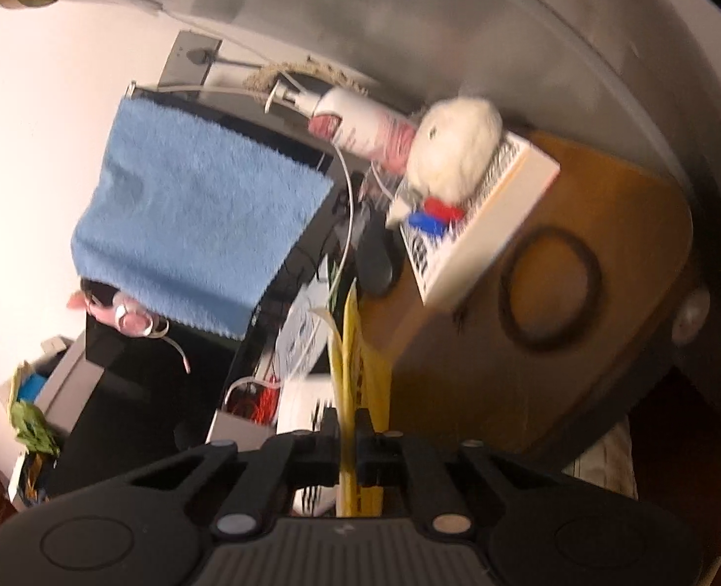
Input: what depth is the spot at pixel column 487, row 46 at
No need to be exact. Spell it out.
Output: fifteen centimetres
Input: How far from the camera would you say the spot at pixel column 559, row 311 is? No need to be exact. Spell it out.
Output: fifteen centimetres
Input: Is the spot at pixel column 174, row 210 further back in the scene than the spot at pixel column 561, row 333?
Output: yes
Input: From this vantage point, how far off is the spot at pixel column 566, row 251? No need to be exact. Spell it out.
Output: sixteen centimetres
Input: How far does the camera sit from the spot at pixel column 172, row 476? No need to be exact. Spell it out.
Output: seven centimetres
Input: Looking at this photo, what's the depth of the spot at pixel column 74, row 200? No need to be exact. Spell it out.
Output: sixty centimetres
Input: Can you measure the spot at pixel column 174, row 210 to the spot at pixel column 566, row 251? No need to be exact. Spell it out.
Output: fifty-three centimetres
